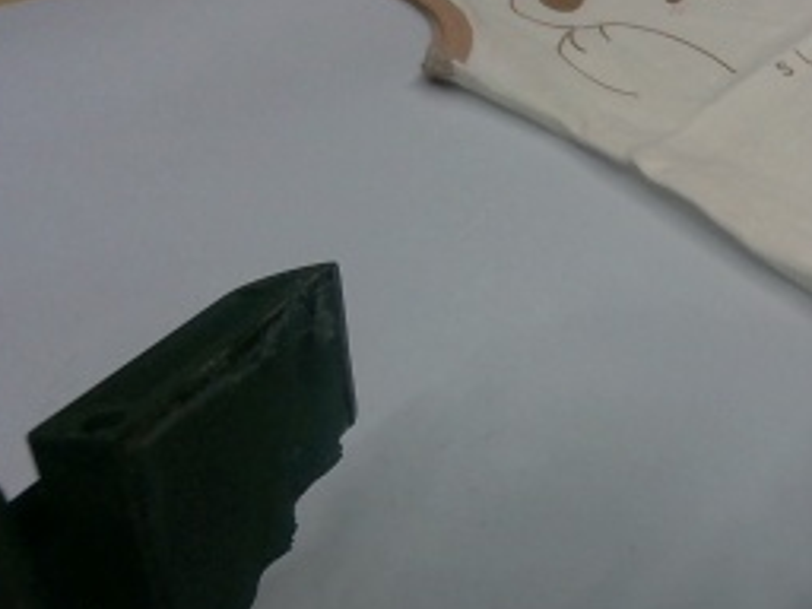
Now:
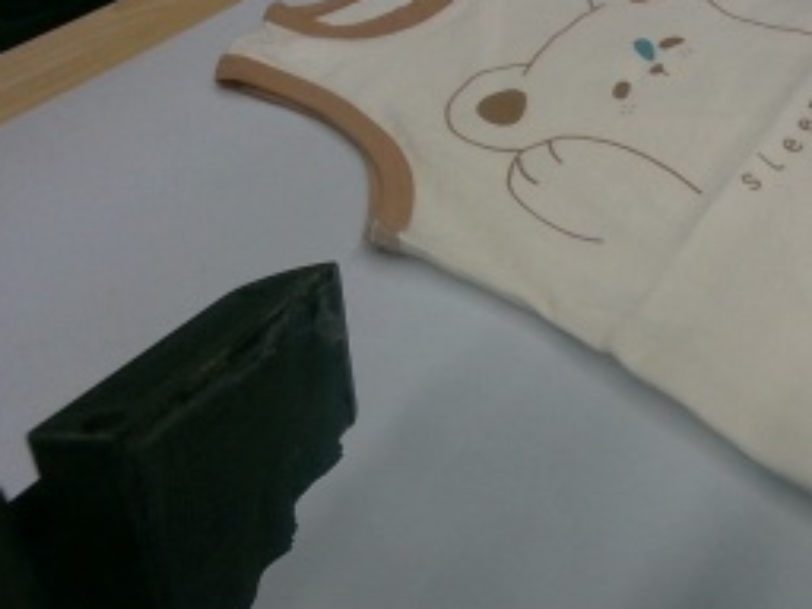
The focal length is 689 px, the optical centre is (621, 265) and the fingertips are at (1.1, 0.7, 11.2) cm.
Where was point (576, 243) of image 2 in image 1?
[614, 94]
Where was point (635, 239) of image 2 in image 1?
[669, 96]
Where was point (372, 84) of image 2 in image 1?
out of view
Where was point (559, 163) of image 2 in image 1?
[608, 40]
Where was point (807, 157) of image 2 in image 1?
out of view
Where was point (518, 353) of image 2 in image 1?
[546, 162]
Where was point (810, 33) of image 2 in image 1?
out of view
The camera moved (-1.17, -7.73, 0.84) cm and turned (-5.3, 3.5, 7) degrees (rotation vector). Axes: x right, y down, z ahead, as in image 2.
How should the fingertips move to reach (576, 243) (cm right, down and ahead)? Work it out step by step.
In image 1: (614, 94)
Lens distortion: small
Without the rotation = (614, 94) rotated by (5.3, -3.5, -7) degrees = (546, 29)
Shift in y = 29 - 243 = -214 px
Pixels from centre = 29 - 265 = -236 px
Depth = (focal length × move down - pixels from centre × move ahead) / shift = (689 × (-7.73) - (-236) × 0.84) / (-214) = (-5325.97 - (-198.24)) / (-214) = -5127.73 / (-214) = 24.0 cm
Right of the camera = (x - centre x) × depth / focal length = (576 - 621) × 24.0 / 689 = -1.6 cm
Down from the camera = (y - centre y) × depth / focal length = (243 - 265) × 24.0 / 689 = -0.8 cm
Offset = (right, down, depth) - fingertips = (-1.6, -0.8, 24.0) - (1.1, 0.7, 11.2) = (-2.7, -1.5, 12.8) cm
Between the fingers? no
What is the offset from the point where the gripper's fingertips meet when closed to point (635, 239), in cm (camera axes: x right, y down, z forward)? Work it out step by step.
In image 1: (669, 96)
Lens distortion: small
Without the rotation = (669, 96) rotated by (5.3, -3.5, -7) degrees = (602, 25)
Shift in y = 25 - 239 = -214 px
Pixels from centre = 25 - 265 = -240 px
Depth = (focal length × move down - pixels from centre × move ahead) / shift = (689 × (-7.73) - (-240) × 0.84) / (-214) = (-5325.97 - (-201.6)) / (-214) = -5124.37 / (-214) = 23.9 cm
Right of the camera = (x - centre x) × depth / focal length = (635 - 621) × 23.9 / 689 = 0.5 cm
Down from the camera = (y - centre y) × depth / focal length = (239 - 265) × 23.9 / 689 = -0.9 cm
Offset = (right, down, depth) - fingertips = (0.5, -0.9, 23.9) - (1.1, 0.7, 11.2) = (-0.6, -1.6, 12.7) cm
Between the fingers? no
